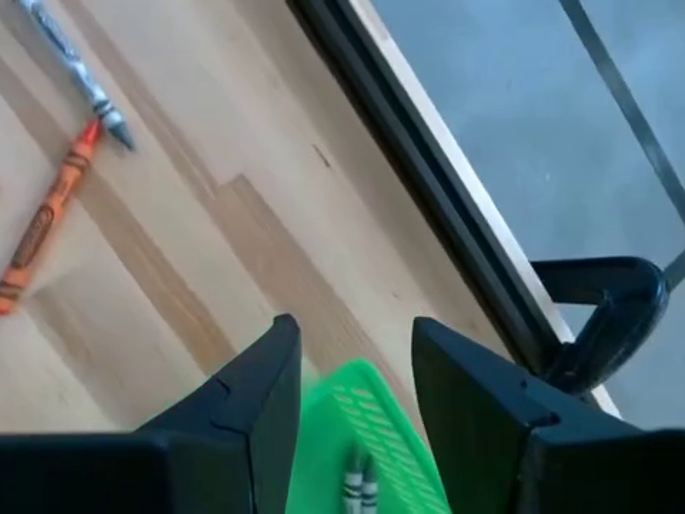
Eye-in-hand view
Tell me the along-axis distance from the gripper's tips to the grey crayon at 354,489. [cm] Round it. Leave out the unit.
8
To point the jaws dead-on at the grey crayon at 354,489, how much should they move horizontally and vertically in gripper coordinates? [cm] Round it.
right 1, down 13
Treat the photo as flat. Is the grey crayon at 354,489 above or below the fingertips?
below
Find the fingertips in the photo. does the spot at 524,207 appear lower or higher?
higher
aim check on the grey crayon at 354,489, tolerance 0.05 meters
no
